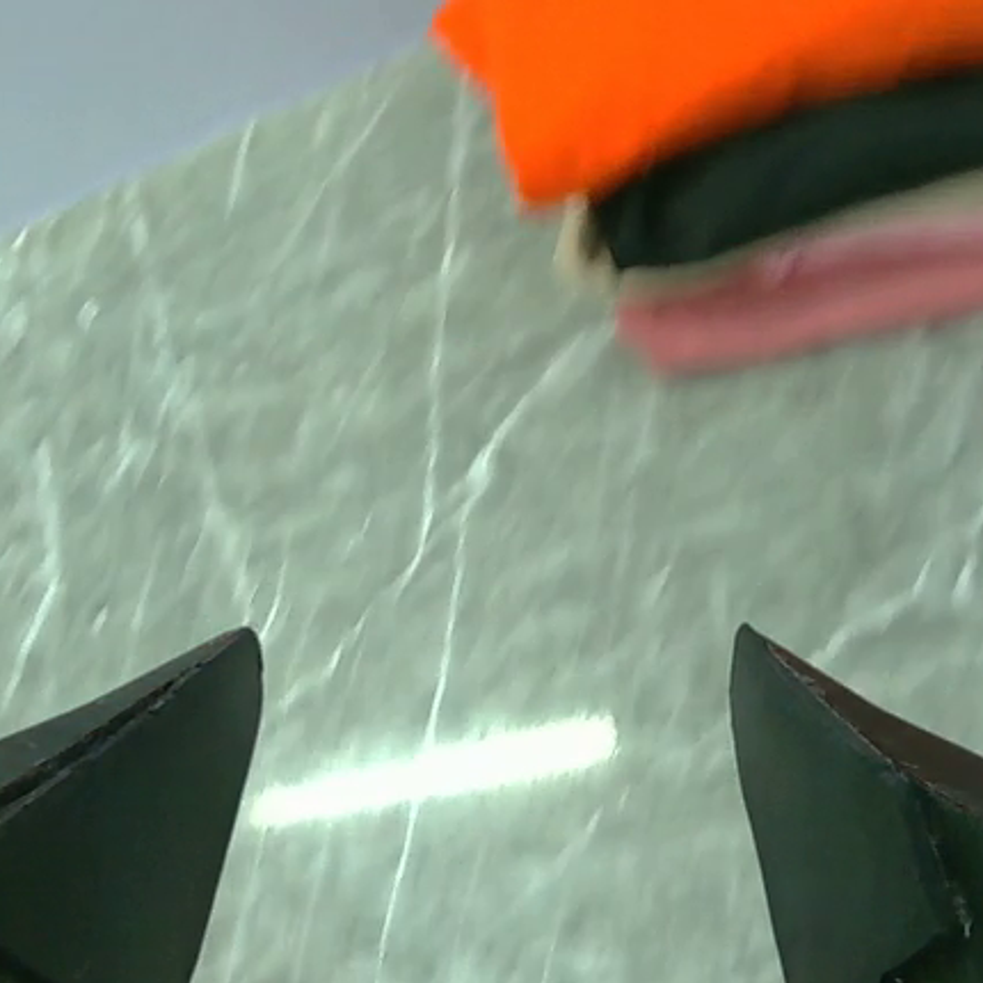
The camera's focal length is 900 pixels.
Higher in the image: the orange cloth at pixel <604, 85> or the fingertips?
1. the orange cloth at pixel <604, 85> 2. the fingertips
1. the orange cloth at pixel <604, 85>
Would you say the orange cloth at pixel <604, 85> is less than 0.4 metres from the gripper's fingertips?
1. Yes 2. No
1. Yes
